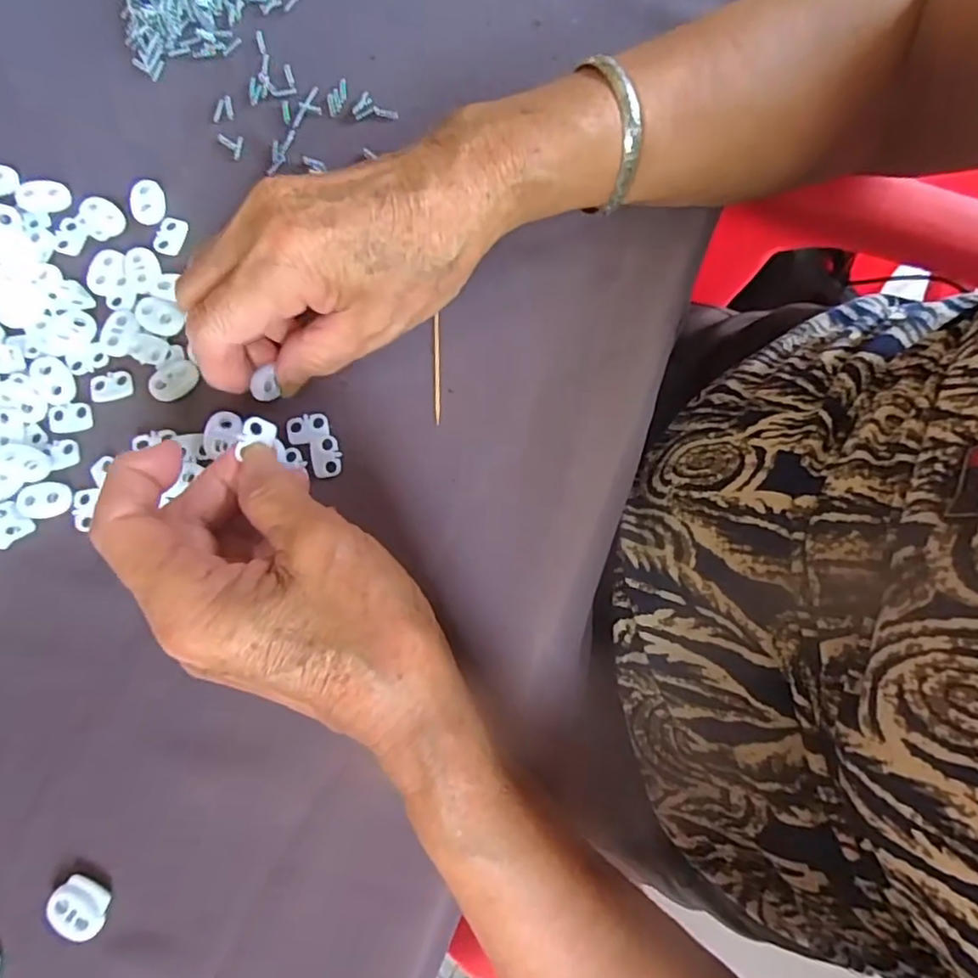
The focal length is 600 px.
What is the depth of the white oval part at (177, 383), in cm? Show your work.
Edges: (148, 380), (199, 379)
Actual size ≈ 2.3 cm
Size in the image = √((199 − 148)² + (380 − 379)²) = 51 px
Distance = focal length × actual size ÷ size in the image = 600 × 2.3 ÷ 51 = 27.1 cm
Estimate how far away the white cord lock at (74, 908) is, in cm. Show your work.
Edges: (96, 881), (59, 936)
Actual size ≈ 2.5 cm
Size in the image = √((96 − 59)² + (936 − 881)²) = 66 px
Distance = focal length × actual size ÷ size in the image = 600 × 2.5 ÷ 66 = 22.7 cm
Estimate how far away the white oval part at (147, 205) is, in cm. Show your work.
Edges: (147, 179), (147, 226)
Actual size ≈ 2.2 cm
Size in the image = 226 − 179 = 47 px
Distance = focal length × actual size ÷ size in the image = 600 × 2.2 ÷ 47 = 28.1 cm
